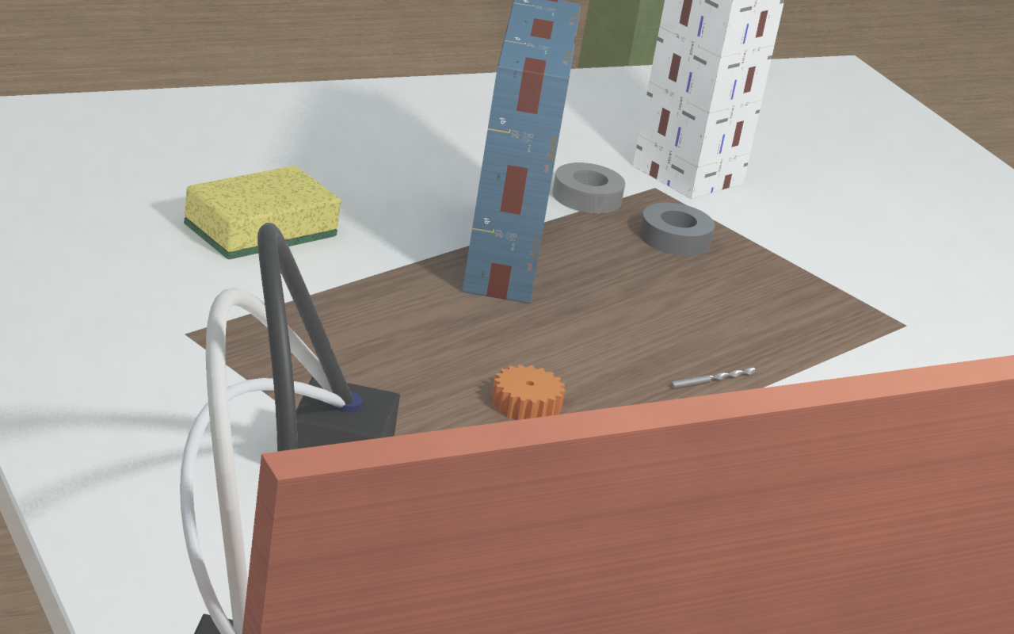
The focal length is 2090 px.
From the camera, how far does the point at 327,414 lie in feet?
4.571

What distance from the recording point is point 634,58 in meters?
3.140

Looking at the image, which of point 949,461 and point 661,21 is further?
point 661,21

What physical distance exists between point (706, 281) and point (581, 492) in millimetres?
829

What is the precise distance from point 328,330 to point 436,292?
4.54 inches

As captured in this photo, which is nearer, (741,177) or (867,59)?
(741,177)

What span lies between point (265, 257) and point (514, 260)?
1.722 feet

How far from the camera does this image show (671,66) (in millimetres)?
1862

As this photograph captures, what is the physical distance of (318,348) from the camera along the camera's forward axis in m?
1.350

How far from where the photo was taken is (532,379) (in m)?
1.527

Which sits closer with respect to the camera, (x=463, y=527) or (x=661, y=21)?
(x=463, y=527)

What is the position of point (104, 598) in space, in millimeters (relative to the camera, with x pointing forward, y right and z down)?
(1260, -242, 170)

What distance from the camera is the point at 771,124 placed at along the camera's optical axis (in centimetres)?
206.5

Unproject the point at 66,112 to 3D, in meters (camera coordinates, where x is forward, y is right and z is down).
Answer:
(1.849, -0.390, -0.180)

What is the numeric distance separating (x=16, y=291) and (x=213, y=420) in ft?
1.680

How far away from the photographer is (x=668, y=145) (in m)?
1.888

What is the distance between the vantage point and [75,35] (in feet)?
11.909

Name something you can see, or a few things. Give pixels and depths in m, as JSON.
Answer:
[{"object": "box", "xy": [520, 148], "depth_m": 1.602}]
